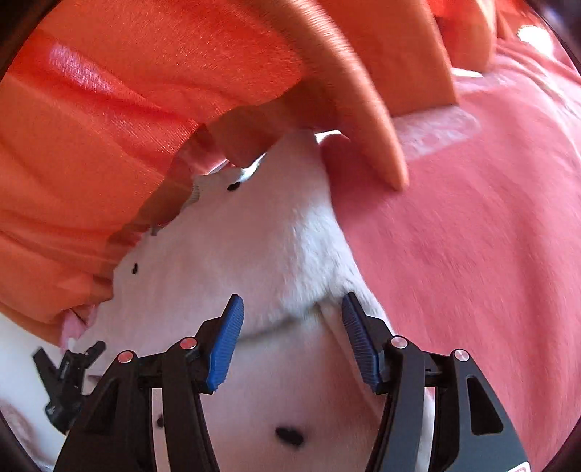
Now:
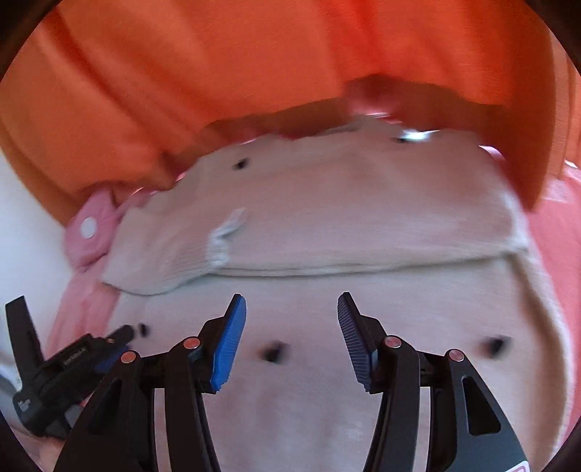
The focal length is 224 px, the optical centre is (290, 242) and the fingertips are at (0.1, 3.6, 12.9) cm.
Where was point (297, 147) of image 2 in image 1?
[157, 243]
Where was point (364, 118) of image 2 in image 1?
[204, 179]
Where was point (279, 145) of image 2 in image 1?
[150, 243]
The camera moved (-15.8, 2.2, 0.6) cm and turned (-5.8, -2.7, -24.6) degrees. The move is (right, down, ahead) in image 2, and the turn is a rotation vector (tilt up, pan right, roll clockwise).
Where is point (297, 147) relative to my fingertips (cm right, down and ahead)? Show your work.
In image 1: (157, 243)
Lens distortion: too large to triangulate
Estimated depth ≈ 27.5 cm
Right of the camera ≈ 0.9 cm
Down from the camera ≈ -12.4 cm
From the fingertips = (right, down, depth) − fingertips = (0.9, -12.4, 27.5) − (0.1, 3.6, 12.9) = (0.8, -16.0, 14.6) cm
Between the fingers? no
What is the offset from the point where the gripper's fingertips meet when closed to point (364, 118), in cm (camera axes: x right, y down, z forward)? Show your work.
In image 1: (204, 179)
Lens distortion: too large to triangulate
Estimated depth ≈ 26.2 cm
Right of the camera ≈ 10.2 cm
Down from the camera ≈ -17.0 cm
From the fingertips = (right, down, depth) − fingertips = (10.2, -17.0, 26.2) − (0.1, 3.6, 12.9) = (10.1, -20.6, 13.3) cm
Between the fingers? no
